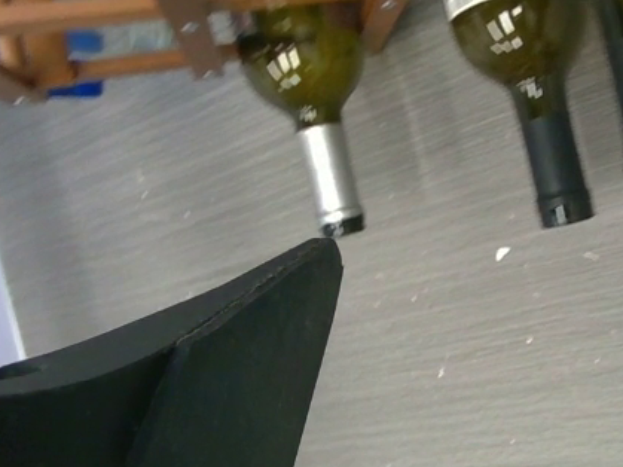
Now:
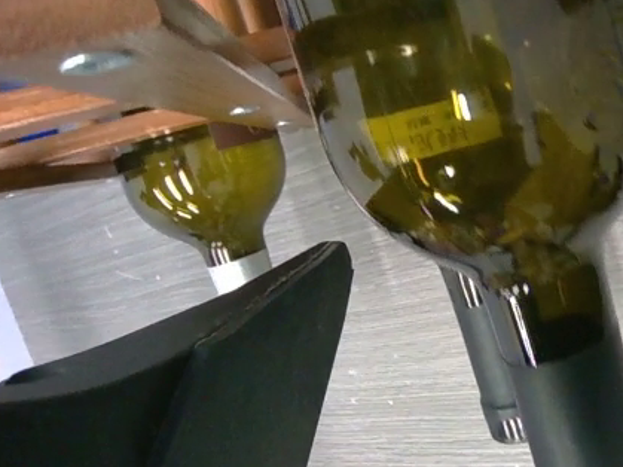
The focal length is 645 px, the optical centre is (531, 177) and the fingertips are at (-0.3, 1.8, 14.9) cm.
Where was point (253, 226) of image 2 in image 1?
[336, 103]
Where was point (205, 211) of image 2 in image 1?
[303, 84]
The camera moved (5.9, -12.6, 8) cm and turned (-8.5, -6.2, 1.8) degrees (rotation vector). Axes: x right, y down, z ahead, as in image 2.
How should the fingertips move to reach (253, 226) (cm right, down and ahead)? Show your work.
Match in image 1: (336, 103)
Lens distortion: small
With the camera's turn undone = (336, 103) rotated by (8.5, 6.2, -1.8) degrees = (402, 12)
Shift in y = 12 − 226 = -214 px
Pixels from centre = 12 − 177 = -165 px
Depth = (focal length × move down − pixels from centre × move ahead) ÷ shift = (645 × (-12.6) − (-165) × 8) ÷ (-214) = (-8127 − (-1320)) ÷ (-214) = -6807 ÷ (-214) = 31.8 cm
Right of the camera = (x − centre x) × depth ÷ focal length = (253 − 531) × 31.8 ÷ 645 = -13.7 cm
Down from the camera = (y − centre y) × depth ÷ focal length = (226 − 177) × 31.8 ÷ 645 = 2.4 cm
Offset = (right, down, depth) − fingertips = (-13.7, 2.4, 31.8) − (-0.3, 1.8, 14.9) = (-13.4, 0.6, 16.9) cm
Between the fingers? no
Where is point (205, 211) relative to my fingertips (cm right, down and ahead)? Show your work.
Match in image 1: (303, 84)
Lens distortion: small
With the camera's turn undone = (303, 84) rotated by (8.5, 6.2, -1.8) degrees = (369, -6)
Shift in y = -6 − 211 = -217 px
Pixels from centre = -6 − 177 = -183 px
Depth = (focal length × move down − pixels from centre × move ahead) ÷ shift = (645 × (-12.6) − (-183) × 8) ÷ (-217) = (-8127 − (-1464)) ÷ (-217) = -6663 ÷ (-217) = 30.7 cm
Right of the camera = (x − centre x) × depth ÷ focal length = (205 − 531) × 30.7 ÷ 645 = -15.5 cm
Down from the camera = (y − centre y) × depth ÷ focal length = (211 − 177) × 30.7 ÷ 645 = 1.6 cm
Offset = (right, down, depth) − fingertips = (-15.5, 1.6, 30.7) − (-0.3, 1.8, 14.9) = (-15.2, -0.2, 15.8) cm
Between the fingers? no
